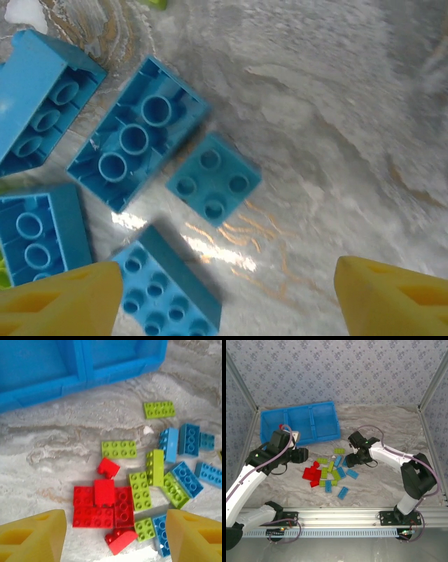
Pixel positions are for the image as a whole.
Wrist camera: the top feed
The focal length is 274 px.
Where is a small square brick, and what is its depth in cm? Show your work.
Pixel: (213, 178)
Opposite edges: (188, 157), (241, 202)
Size in the image = sqrt((241 - 188)^2 + (202 - 157)^2) = 70 px
True size ≈ 3.1 cm
Distance = focal length * true size / size in the image = 274 * 3.1 / 70 = 12.1 cm
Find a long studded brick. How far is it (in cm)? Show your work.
Pixel: (164, 290)
Opposite edges: (136, 320), (190, 272)
Size in the image = sqrt((190 - 136)^2 + (320 - 272)^2) = 72 px
True size ≈ 3.5 cm
Distance = focal length * true size / size in the image = 274 * 3.5 / 72 = 13.3 cm
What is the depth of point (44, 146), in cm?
14.0
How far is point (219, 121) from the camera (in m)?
0.135
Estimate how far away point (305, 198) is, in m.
0.139
